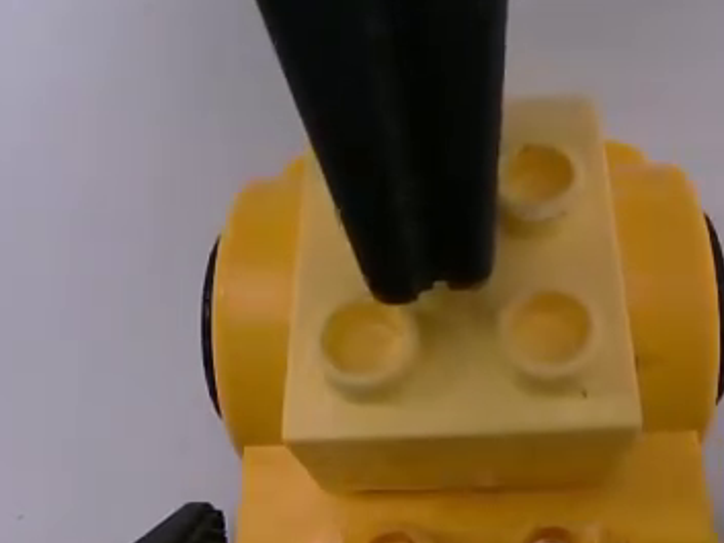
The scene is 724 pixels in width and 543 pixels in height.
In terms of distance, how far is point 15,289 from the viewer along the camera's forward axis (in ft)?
0.46

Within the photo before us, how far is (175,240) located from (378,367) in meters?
0.08

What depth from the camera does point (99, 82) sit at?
0.16 meters

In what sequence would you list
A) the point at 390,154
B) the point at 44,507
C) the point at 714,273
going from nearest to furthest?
the point at 390,154, the point at 714,273, the point at 44,507

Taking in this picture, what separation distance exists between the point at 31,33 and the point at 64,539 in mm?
99

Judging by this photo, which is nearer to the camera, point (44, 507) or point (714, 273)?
point (714, 273)

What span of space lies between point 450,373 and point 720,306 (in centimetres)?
3.4

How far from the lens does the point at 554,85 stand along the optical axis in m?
0.14

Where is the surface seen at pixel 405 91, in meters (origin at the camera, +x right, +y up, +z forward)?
(0.003, 0.014, 0.062)

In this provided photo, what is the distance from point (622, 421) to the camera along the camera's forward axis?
6.7 centimetres

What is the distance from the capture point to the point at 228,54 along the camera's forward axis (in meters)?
0.16

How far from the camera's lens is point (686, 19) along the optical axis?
5.57 inches

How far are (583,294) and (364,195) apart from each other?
0.02 metres

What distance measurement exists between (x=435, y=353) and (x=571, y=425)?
13mm

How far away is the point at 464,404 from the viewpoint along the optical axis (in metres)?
0.07

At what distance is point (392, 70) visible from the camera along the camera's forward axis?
6.0cm

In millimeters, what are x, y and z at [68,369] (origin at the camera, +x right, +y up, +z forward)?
(-45, -15, 133)

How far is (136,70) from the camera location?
159 millimetres

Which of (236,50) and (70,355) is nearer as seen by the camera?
(70,355)

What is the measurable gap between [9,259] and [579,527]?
108 millimetres

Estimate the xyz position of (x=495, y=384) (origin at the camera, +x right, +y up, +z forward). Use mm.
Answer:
(12, -10, 70)

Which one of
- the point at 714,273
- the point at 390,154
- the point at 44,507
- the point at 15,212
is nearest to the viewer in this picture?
the point at 390,154
